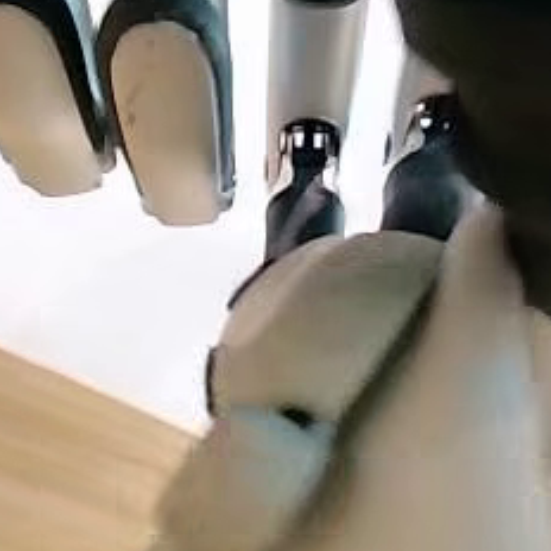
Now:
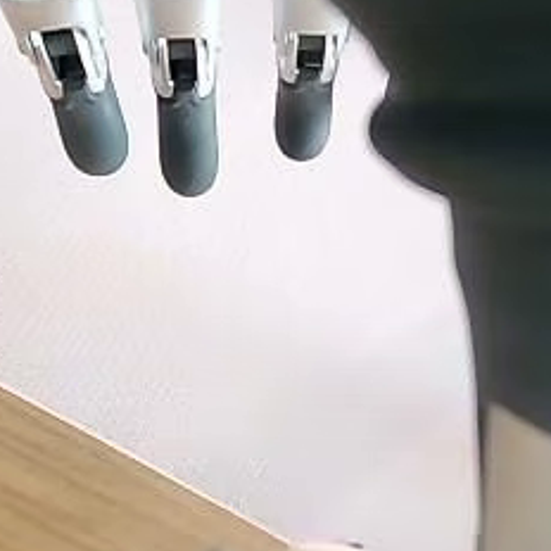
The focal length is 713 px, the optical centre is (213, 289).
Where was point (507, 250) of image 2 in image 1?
on the gripper
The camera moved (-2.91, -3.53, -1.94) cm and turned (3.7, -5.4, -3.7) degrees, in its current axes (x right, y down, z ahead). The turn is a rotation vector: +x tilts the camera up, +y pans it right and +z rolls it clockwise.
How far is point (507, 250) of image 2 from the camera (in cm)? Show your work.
In image 1: it moves with the camera, so can't triangulate
Estimated depth ≈ 5.8 cm
